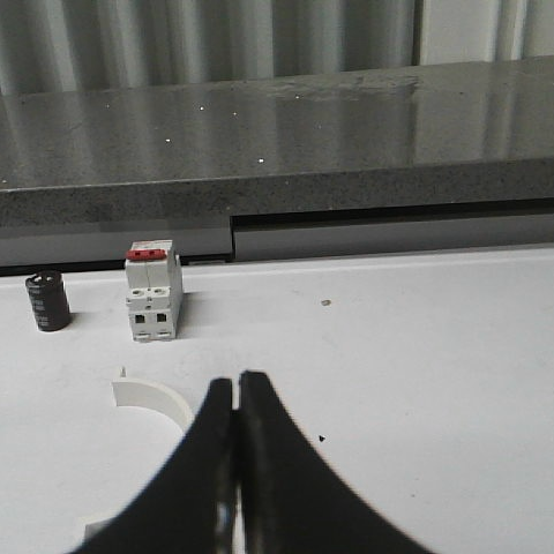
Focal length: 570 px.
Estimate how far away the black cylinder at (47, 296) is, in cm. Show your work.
Real span ≈ 5.3 cm
Endpoints: (41, 271), (55, 329)
Apparent span = √((55 − 41)² + (329 − 271)²) = 60 px
Depth = focal length × real span / apparent span = 570 × 5.3 / 60 = 50.4 cm
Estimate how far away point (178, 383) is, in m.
0.42
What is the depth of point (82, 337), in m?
0.49
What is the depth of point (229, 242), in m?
0.59
